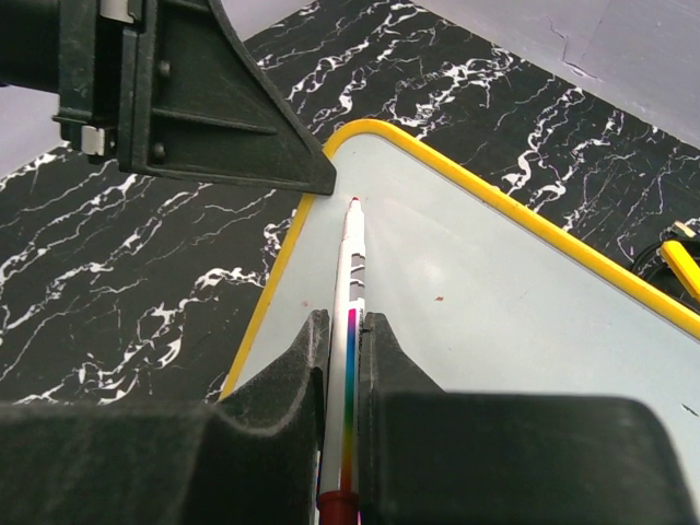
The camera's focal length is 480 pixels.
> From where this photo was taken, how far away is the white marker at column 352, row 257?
16.5 centimeters
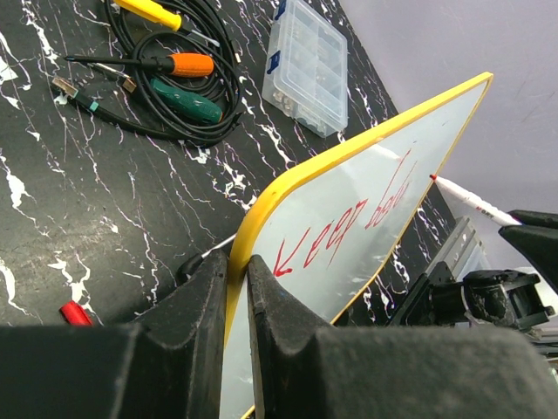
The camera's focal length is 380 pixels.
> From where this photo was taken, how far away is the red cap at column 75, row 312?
27.7 centimeters
